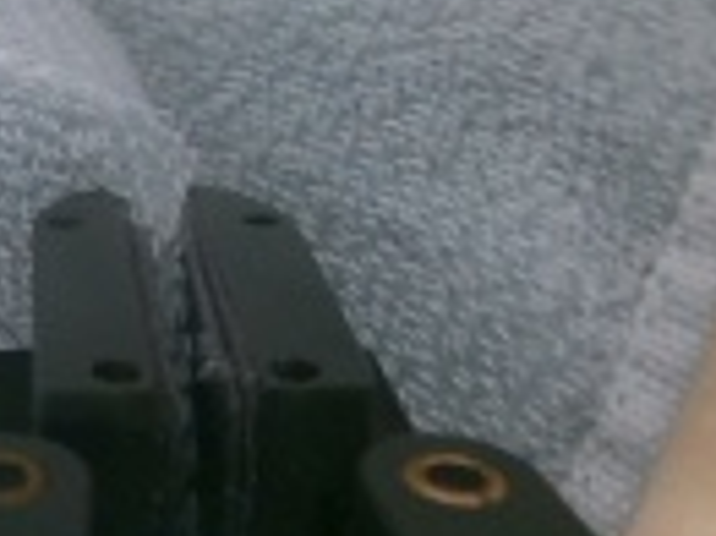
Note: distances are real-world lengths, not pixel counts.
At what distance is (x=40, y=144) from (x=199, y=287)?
0.030 metres

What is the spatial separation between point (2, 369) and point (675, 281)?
0.059m

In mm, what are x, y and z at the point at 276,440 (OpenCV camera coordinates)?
(-6, 11, 79)

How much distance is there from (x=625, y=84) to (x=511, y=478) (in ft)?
0.173

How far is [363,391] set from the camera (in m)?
0.080

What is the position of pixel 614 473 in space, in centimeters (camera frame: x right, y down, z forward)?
(2.0, 1.7, 10.8)

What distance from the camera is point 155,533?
0.257ft

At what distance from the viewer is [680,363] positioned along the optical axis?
0.119m

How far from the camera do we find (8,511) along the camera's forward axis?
6.5cm

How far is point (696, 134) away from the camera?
116mm

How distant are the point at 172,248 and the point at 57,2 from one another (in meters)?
0.038

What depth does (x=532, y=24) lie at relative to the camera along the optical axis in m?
0.122

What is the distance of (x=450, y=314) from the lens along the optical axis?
0.345 feet

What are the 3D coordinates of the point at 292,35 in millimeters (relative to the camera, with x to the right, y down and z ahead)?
(-7, -24, 124)

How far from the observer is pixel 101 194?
0.108 metres

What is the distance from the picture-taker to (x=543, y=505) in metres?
0.073
